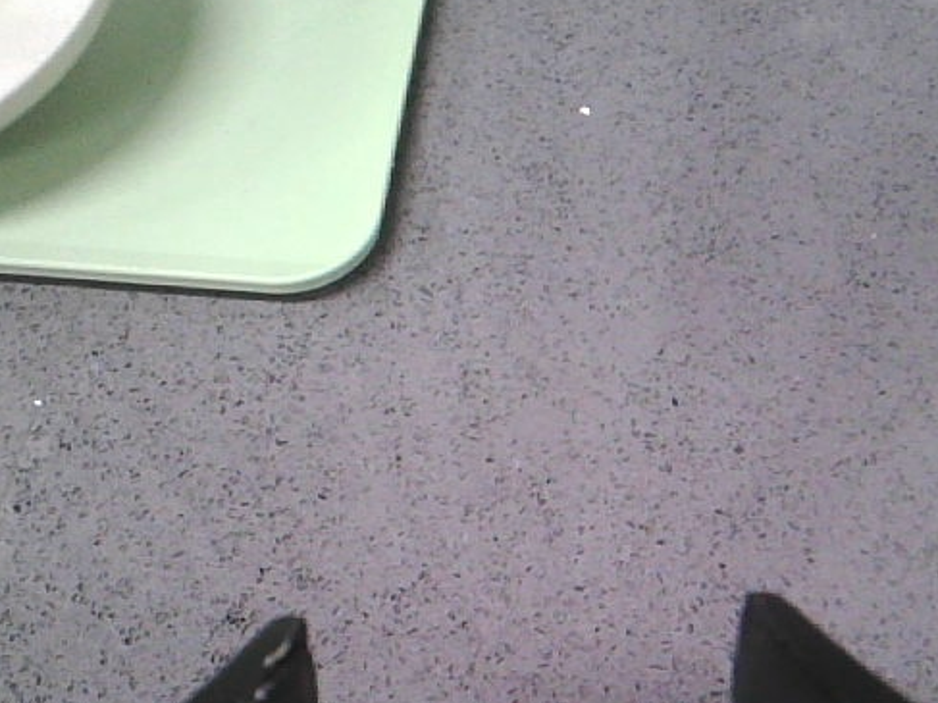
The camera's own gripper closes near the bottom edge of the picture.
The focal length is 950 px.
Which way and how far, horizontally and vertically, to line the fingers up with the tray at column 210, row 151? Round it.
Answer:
left 13 centimetres, then up 4 centimetres
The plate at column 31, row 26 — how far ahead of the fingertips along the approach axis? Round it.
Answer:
34 centimetres
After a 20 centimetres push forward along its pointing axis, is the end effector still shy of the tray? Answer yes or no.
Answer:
yes
